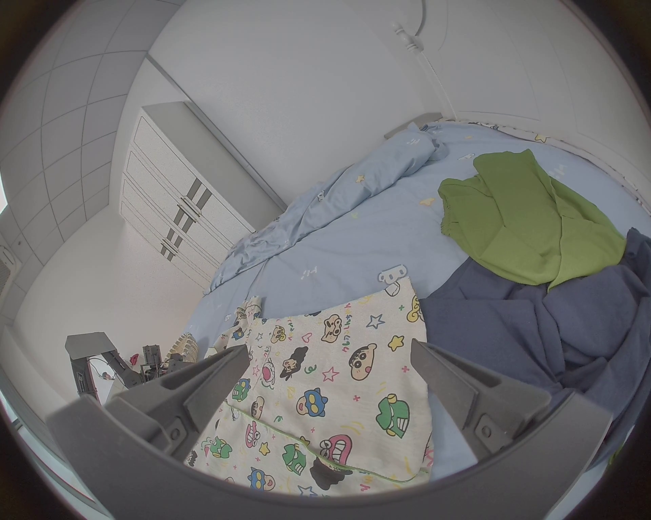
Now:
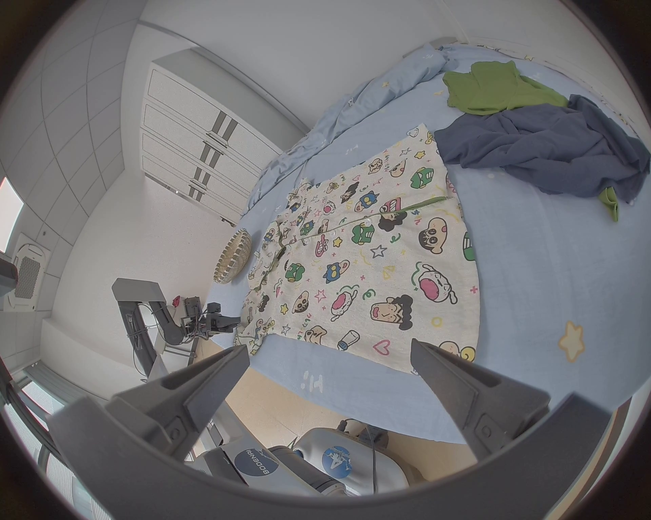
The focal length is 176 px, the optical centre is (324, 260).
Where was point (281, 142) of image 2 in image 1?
[255, 218]
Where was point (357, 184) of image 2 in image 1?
[305, 352]
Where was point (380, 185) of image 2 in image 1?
[326, 384]
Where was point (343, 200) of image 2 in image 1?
[284, 373]
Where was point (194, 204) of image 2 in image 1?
[165, 262]
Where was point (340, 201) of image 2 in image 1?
[281, 372]
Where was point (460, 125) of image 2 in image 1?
[463, 295]
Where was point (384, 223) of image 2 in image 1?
[317, 467]
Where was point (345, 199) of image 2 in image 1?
[287, 374]
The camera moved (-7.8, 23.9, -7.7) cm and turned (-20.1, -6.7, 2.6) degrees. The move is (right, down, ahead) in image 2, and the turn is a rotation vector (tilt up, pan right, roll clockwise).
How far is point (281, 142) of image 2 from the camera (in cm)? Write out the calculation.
Same point in image 1: (255, 218)
Lens distortion: too large to triangulate
Estimated depth: about 135.6 cm
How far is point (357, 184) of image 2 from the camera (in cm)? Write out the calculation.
Same point in image 1: (305, 352)
Lens distortion: too large to triangulate
Estimated depth: about 39.7 cm
